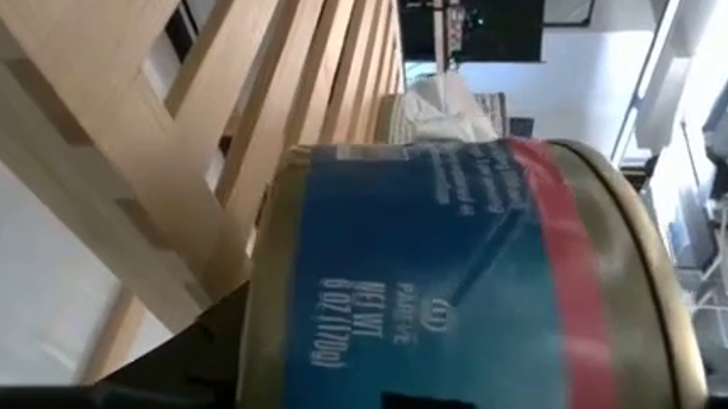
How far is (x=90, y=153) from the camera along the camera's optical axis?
0.243ft

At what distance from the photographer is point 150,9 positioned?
0.081 metres

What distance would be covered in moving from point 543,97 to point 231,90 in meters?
2.900

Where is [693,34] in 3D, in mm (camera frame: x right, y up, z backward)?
(1489, 769, -2460)

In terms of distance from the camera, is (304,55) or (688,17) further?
(688,17)

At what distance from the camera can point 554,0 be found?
8.071 ft

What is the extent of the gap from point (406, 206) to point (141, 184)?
0.041 m

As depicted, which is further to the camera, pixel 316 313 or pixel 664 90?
pixel 664 90

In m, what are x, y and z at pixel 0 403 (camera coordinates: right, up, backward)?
(-0.023, -0.013, -0.035)

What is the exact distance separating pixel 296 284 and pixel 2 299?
277 mm

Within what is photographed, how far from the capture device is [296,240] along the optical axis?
0.068 metres

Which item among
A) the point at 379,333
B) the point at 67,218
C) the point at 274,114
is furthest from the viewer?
the point at 274,114

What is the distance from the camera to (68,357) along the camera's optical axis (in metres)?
0.325

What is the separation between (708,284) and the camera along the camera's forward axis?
283.1cm

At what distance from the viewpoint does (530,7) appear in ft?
7.900

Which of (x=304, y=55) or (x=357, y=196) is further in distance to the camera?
(x=304, y=55)

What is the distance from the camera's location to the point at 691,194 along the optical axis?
2730mm

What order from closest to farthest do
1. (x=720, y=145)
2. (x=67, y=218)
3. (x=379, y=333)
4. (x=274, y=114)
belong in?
(x=379, y=333) < (x=67, y=218) < (x=274, y=114) < (x=720, y=145)

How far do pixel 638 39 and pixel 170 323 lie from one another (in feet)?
9.418

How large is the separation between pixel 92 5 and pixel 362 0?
0.179 metres

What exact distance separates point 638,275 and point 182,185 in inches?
2.81

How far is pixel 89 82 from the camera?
0.229 ft

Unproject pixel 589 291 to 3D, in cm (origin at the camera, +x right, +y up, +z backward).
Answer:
(2.5, -1.0, -6.3)
